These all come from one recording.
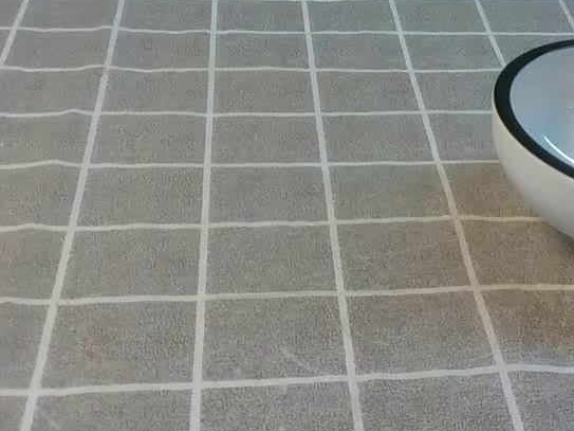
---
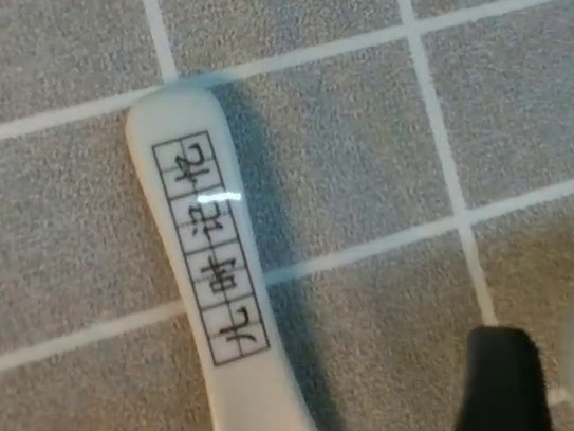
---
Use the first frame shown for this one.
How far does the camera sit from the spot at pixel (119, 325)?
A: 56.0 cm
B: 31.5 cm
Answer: B
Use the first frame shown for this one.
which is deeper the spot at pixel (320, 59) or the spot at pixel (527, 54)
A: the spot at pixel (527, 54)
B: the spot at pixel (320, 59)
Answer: B
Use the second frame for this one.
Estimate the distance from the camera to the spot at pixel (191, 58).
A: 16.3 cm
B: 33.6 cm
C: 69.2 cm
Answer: A
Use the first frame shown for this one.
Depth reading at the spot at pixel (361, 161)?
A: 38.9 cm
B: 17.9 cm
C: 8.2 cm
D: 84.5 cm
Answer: A
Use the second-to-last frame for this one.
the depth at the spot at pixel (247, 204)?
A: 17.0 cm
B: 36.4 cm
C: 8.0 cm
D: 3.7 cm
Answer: B
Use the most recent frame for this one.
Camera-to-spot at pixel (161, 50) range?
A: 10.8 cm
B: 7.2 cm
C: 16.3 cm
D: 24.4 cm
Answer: C
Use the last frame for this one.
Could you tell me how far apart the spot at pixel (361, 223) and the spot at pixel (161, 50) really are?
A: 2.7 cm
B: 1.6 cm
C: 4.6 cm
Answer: C
